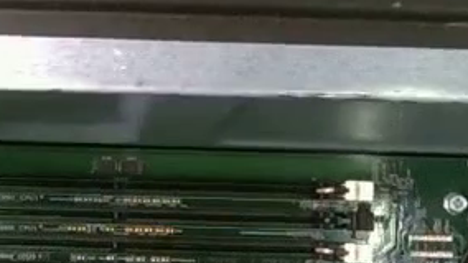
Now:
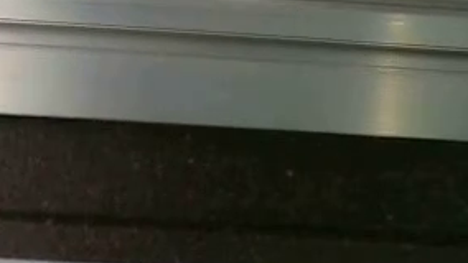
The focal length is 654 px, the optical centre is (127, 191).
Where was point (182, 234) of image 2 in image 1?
[23, 11]
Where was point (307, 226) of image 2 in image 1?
[107, 2]
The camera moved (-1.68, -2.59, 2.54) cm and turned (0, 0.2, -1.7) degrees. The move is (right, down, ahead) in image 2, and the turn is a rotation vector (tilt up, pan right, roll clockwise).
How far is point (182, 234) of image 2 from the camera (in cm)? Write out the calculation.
Same point in image 1: (23, 11)
Lens distortion: small
With the camera's turn undone = (23, 11) rotated by (0, -0.2, 1.7) degrees = (26, 8)
Shift in y = 8 - 234 = -226 px
Pixels from centre = 8 - 191 = -183 px
Depth = (focal length * move down - pixels from centre * move ahead) / shift = (654 * (-2.59) - (-183) * 2.54) / (-226) = (-1693.86 - (-464.82)) / (-226) = -1229.04 / (-226) = 5.4 cm
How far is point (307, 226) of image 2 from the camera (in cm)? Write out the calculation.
Same point in image 1: (107, 2)
Lens distortion: small
With the camera's turn undone = (107, 2) rotated by (0, -0.2, 1.7) degrees = (110, 1)
Shift in y = 1 - 226 = -225 px
Pixels from centre = 1 - 191 = -190 px
Depth = (focal length * move down - pixels from centre * move ahead) / shift = (654 * (-2.59) - (-190) * 2.54) / (-225) = (-1693.86 - (-482.6)) / (-225) = -1211.26 / (-225) = 5.4 cm
